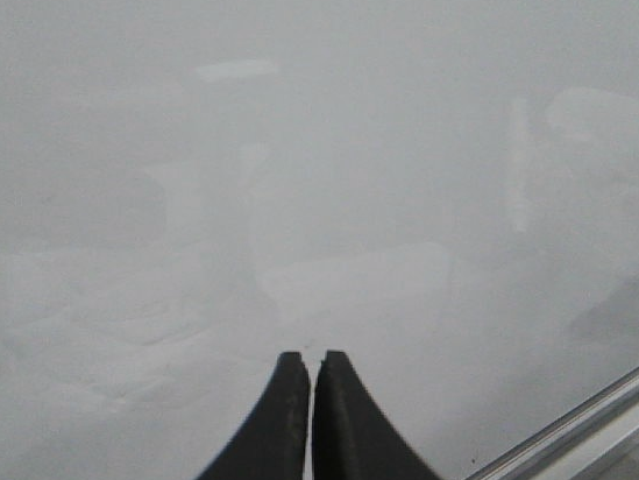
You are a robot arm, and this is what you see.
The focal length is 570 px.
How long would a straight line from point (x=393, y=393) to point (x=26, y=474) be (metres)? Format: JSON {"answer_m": 0.131}
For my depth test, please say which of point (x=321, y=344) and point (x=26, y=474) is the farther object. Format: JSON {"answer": "point (x=321, y=344)"}
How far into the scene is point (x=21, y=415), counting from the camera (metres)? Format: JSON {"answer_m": 0.152}
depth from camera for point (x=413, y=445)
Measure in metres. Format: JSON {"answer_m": 0.249}
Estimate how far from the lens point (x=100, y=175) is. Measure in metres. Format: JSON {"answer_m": 0.142}
